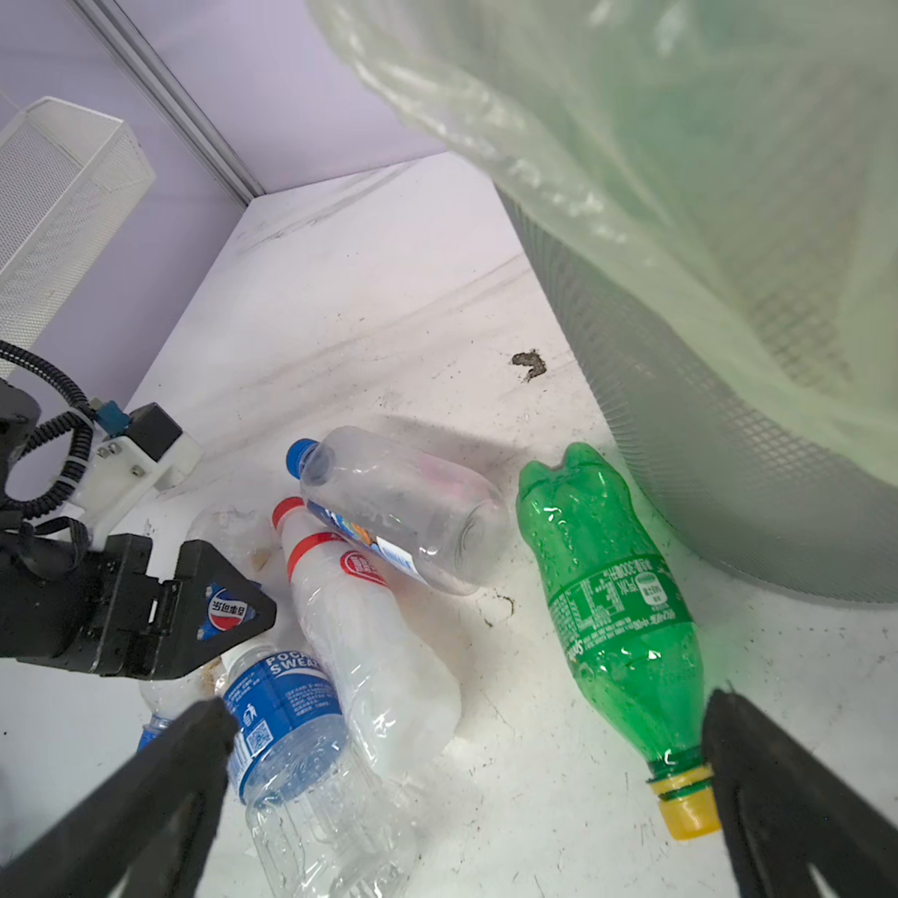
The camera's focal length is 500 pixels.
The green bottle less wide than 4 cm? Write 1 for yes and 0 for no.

0

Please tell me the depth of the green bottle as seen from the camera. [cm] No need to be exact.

22 cm.

